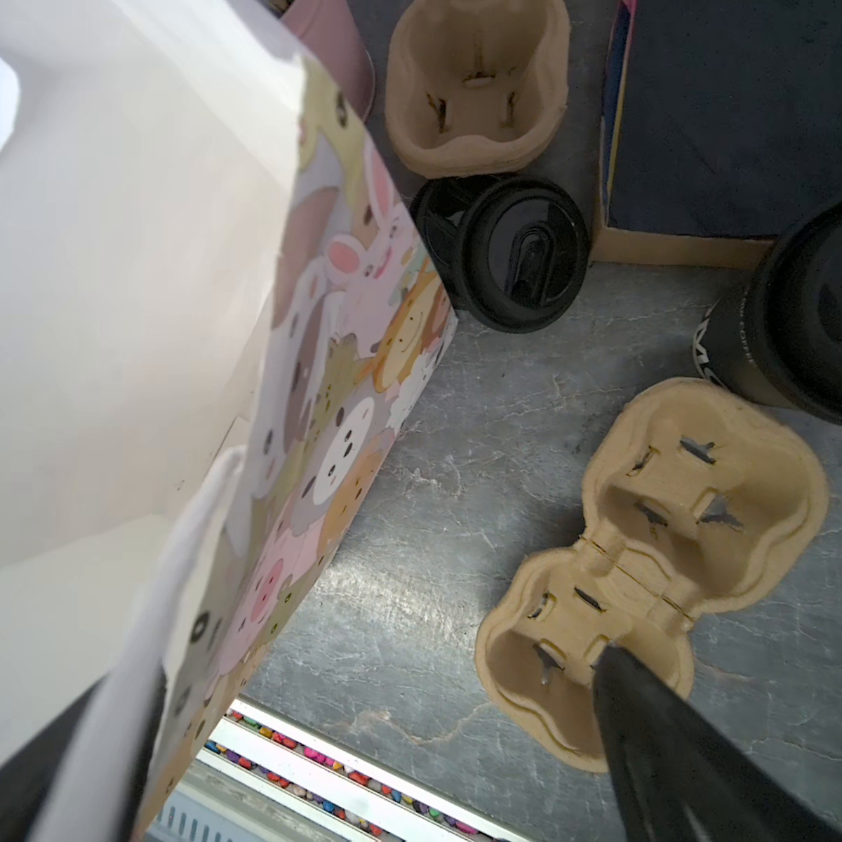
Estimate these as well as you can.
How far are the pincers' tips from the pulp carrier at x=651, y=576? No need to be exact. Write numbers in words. Twenty-three centimetres
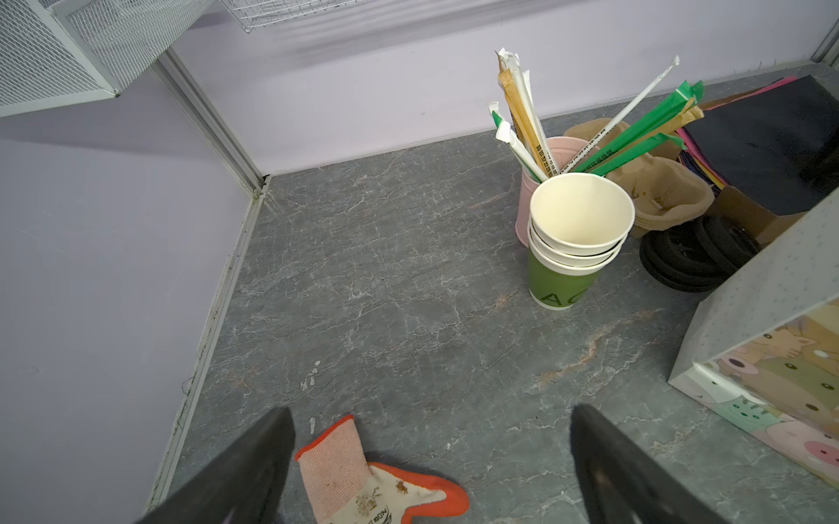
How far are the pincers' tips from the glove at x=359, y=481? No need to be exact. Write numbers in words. Twenty-six centimetres
